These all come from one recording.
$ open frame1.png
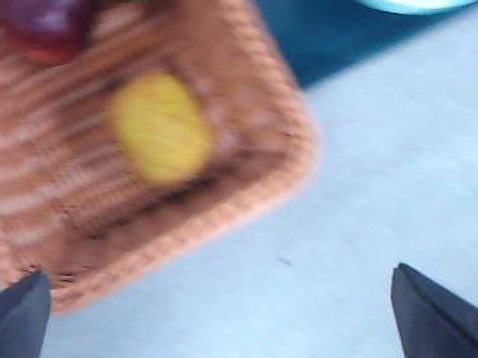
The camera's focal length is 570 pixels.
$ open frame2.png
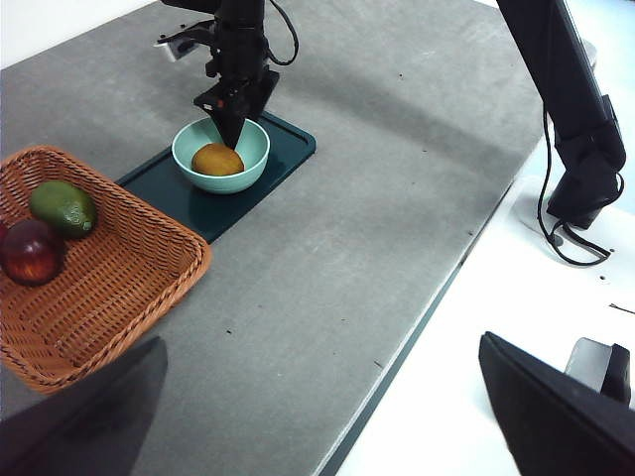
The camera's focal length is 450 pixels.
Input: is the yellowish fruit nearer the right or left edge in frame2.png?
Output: Left
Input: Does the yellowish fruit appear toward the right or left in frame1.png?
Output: Left
